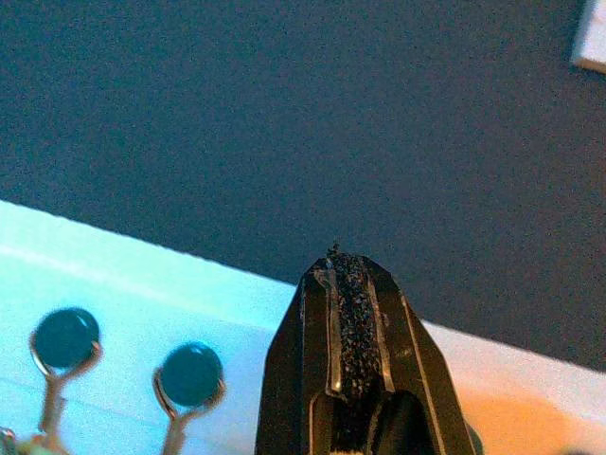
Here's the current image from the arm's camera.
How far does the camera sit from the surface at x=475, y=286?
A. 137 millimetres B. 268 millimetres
A.

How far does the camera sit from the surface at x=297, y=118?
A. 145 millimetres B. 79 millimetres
A.

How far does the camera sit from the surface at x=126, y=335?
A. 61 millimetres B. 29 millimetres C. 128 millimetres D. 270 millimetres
C.

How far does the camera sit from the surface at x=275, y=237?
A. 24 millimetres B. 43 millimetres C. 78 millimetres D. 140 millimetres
D.

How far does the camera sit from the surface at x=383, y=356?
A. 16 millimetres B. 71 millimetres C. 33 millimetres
B.

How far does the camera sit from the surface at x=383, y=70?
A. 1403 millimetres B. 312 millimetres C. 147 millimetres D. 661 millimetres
C.

